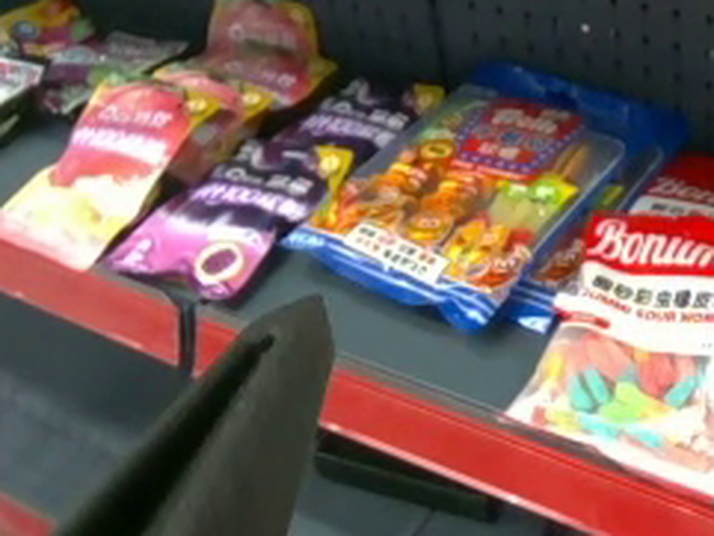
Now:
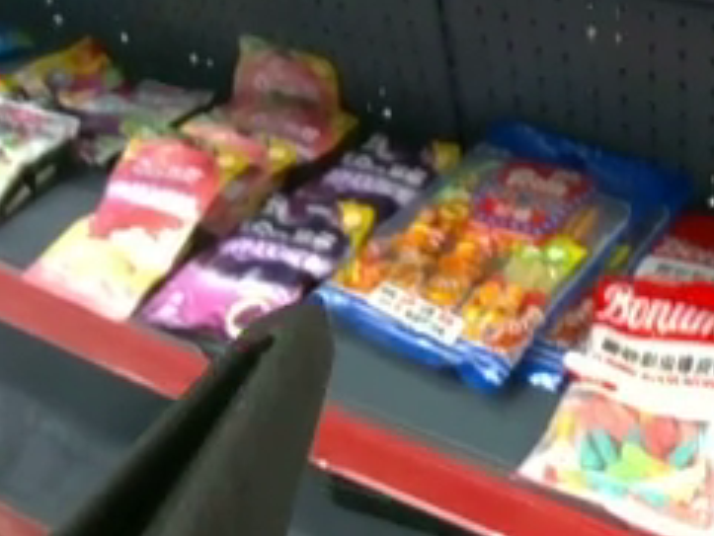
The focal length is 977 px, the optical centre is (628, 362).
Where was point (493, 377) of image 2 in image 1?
[477, 317]
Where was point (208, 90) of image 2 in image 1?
[182, 41]
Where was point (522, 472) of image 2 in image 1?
[510, 415]
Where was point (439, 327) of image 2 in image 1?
[420, 266]
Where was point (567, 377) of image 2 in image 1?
[557, 316]
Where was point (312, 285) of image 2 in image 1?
[287, 229]
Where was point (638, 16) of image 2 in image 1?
out of view
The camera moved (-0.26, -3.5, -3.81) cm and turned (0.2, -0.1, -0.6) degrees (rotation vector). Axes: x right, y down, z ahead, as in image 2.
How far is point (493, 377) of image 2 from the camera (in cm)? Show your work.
Same point in image 1: (477, 317)
Lens distortion: small
Without the rotation = (477, 317) rotated by (-0.2, 0.1, 0.6) degrees = (479, 319)
Disparity in y = 319 - 377 = -58 px
Pixels from centre = 319 - 362 = -43 px
Depth = (focal length * move down - pixels from centre * move ahead) / disparity = (977 * (-3.5) - (-43) * (-3.81)) / (-58) = (-3419.5 - 163.83) / (-58) = -3583.33 / (-58) = 61.8 cm
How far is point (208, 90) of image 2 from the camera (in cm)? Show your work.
Same point in image 1: (182, 41)
Lens distortion: small
Without the rotation = (182, 41) rotated by (-0.2, 0.1, 0.6) degrees = (188, 40)
Disparity in y = 40 - 90 = -50 px
Pixels from centre = 40 - 362 = -322 px
Depth = (focal length * move down - pixels from centre * move ahead) / disparity = (977 * (-3.5) - (-322) * (-3.81)) / (-50) = (-3419.5 - 1226.82) / (-50) = -4646.32 / (-50) = 92.9 cm
